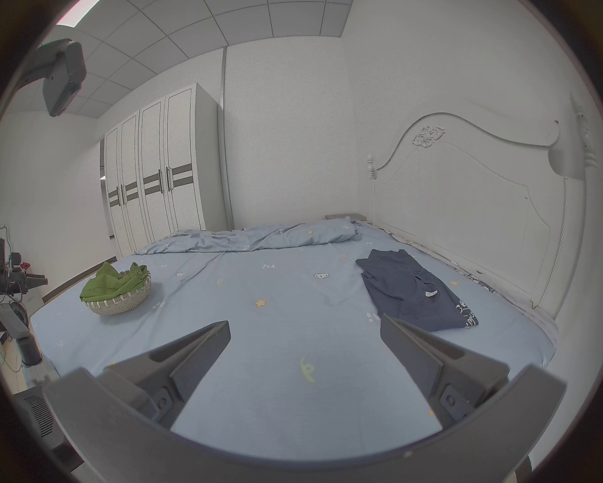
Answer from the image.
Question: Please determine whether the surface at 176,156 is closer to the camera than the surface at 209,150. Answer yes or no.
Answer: Yes

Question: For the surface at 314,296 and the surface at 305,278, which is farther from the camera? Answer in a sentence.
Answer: The farther one is the surface at 305,278.

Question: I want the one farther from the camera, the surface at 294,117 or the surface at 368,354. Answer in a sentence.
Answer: The surface at 294,117 is farther.

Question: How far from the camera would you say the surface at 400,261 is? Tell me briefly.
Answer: Approximately 23.1 inches.

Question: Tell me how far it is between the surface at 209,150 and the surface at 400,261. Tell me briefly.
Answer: Roughly 75.3 inches in a straight line.

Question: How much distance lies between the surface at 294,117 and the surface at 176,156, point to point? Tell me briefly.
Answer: Around 51.6 inches.

